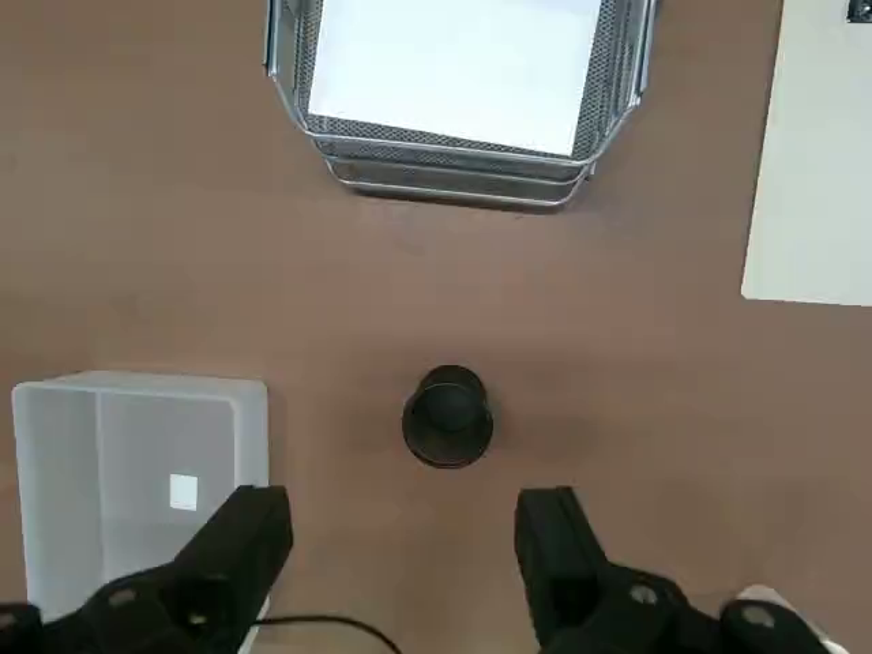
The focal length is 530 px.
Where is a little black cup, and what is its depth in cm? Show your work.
Pixel: (447, 416)
Edge pixels: (448, 365), (448, 468)
Apparent span = 468 − 365 = 103 px
Physical span ≈ 11.3 cm
Distance = focal length × physical span ÷ apparent span = 530 × 11.3 ÷ 103 = 58.1 cm
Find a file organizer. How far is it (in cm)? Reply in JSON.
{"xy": [450, 170], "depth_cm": 47.1}
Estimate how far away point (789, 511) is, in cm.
60.7
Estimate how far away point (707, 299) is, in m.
0.58
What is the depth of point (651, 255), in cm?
57.3
